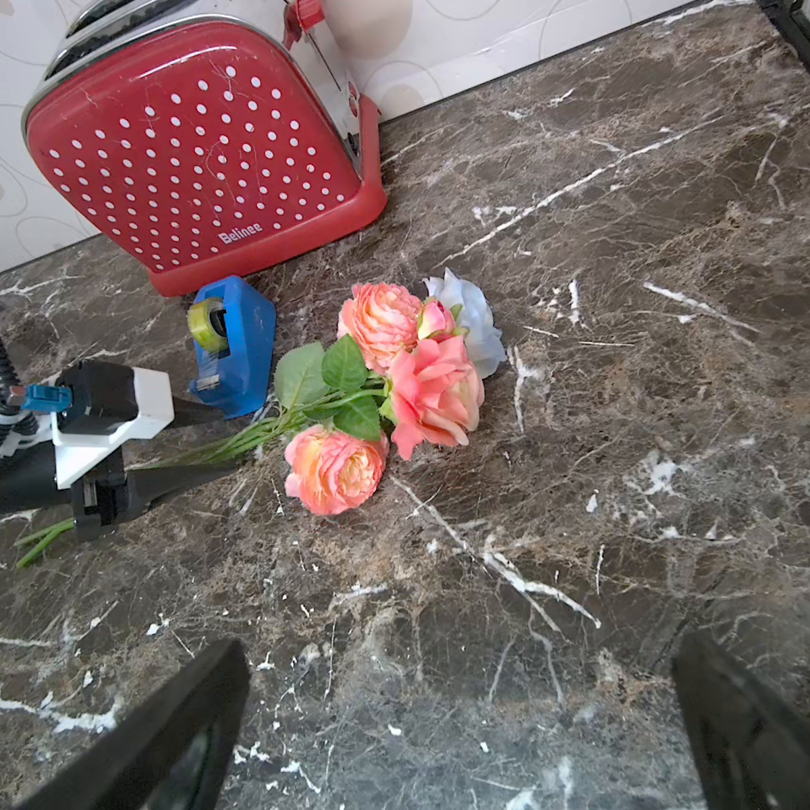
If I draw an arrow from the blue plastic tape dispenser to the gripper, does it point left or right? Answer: Right
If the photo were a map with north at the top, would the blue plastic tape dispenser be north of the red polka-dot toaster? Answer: No
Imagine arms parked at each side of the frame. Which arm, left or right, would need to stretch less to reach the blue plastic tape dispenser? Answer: Left
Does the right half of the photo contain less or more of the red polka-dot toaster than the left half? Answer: Less
